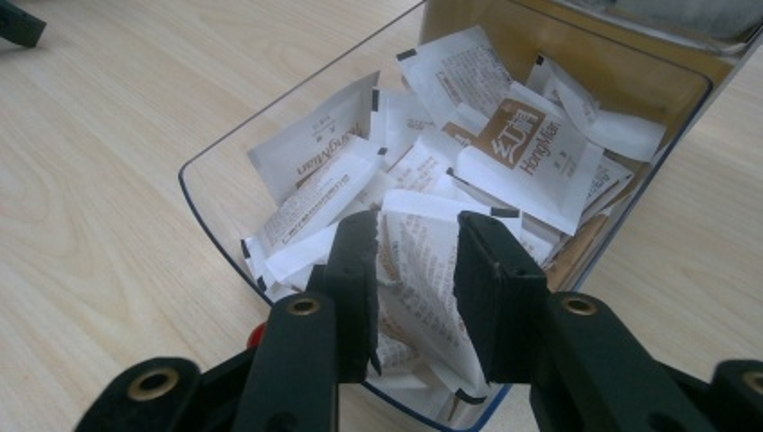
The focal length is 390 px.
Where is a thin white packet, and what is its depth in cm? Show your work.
Location: (287, 157)
Edge pixels: (264, 177), (371, 105)
Size in the image = √((371 - 264)² + (177 - 105)²) = 129 px
Actual size ≈ 5.6 cm
Distance = focal length × actual size / size in the image = 390 × 5.6 / 129 = 16.9 cm
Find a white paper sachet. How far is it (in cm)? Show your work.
Location: (531, 159)
Edge pixels: (484, 128), (590, 186)
Size in the image = √((590 - 484)² + (186 - 128)²) = 121 px
Actual size ≈ 4.8 cm
Distance = focal length × actual size / size in the image = 390 × 4.8 / 121 = 15.5 cm
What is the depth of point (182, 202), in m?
0.198
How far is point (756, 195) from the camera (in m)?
0.234
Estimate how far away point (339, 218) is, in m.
0.139
